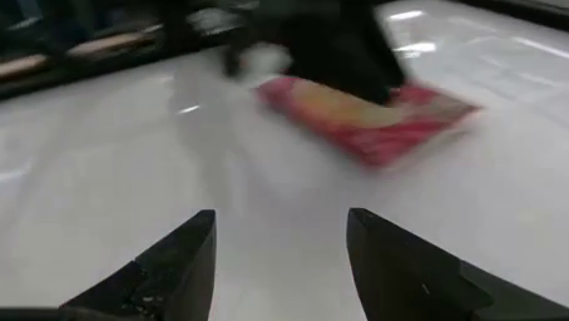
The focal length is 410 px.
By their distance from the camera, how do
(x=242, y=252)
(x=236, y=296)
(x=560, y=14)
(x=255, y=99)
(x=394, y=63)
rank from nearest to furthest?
(x=236, y=296)
(x=242, y=252)
(x=394, y=63)
(x=255, y=99)
(x=560, y=14)

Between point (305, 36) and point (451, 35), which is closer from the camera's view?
point (305, 36)

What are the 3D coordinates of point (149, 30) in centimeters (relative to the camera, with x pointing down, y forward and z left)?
(-17.4, 52.5, 18.1)

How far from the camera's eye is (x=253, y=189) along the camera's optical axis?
0.282 metres

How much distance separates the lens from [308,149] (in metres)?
0.314

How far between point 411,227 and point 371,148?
0.068 meters

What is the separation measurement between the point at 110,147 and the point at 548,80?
1.240 feet

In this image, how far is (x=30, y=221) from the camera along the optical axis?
0.276 metres

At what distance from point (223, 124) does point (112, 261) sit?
6.36 inches

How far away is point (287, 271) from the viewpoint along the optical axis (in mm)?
223

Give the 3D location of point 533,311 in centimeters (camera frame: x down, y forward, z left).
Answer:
(2.1, 6.0, -3.4)

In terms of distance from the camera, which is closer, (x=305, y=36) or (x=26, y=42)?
(x=305, y=36)

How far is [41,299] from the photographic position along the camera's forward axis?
0.220m

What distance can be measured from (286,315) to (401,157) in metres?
0.146

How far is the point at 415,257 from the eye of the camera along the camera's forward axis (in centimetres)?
7.9

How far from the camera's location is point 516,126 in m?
0.313

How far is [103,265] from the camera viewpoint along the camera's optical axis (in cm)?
23.6
